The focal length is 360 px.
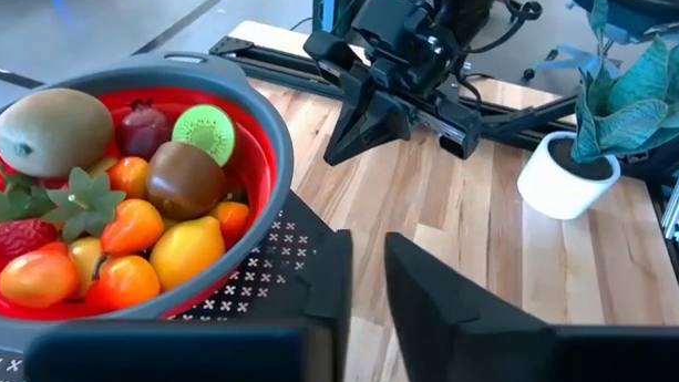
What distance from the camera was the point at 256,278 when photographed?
0.830 feet

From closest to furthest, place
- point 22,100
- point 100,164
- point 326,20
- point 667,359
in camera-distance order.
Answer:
point 667,359 → point 22,100 → point 100,164 → point 326,20

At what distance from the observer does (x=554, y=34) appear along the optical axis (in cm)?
259.8

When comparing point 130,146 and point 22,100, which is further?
point 130,146

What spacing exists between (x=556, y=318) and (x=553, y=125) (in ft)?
1.075

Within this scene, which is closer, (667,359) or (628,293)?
(667,359)

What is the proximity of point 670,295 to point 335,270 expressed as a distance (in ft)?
1.756

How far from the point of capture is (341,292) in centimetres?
6.9

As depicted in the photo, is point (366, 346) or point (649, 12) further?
point (649, 12)

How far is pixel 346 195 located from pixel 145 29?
8.281 feet

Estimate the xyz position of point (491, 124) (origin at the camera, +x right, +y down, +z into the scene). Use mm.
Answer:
(242, -106, 574)

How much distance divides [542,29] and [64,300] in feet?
10.499

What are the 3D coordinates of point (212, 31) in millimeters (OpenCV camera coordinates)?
(-859, -1074, 2392)

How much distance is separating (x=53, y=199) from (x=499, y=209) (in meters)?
0.478

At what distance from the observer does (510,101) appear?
653 millimetres

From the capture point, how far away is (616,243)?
469mm

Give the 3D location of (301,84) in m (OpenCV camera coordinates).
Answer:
(-0.066, -0.185, 0.624)

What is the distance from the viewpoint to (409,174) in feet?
1.709

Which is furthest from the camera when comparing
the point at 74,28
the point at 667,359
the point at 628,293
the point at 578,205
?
the point at 74,28

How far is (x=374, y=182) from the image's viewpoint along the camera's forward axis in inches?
19.93

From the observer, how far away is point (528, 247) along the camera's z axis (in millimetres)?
454

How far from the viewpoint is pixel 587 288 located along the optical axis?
0.422 m

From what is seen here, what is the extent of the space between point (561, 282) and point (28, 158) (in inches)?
20.08
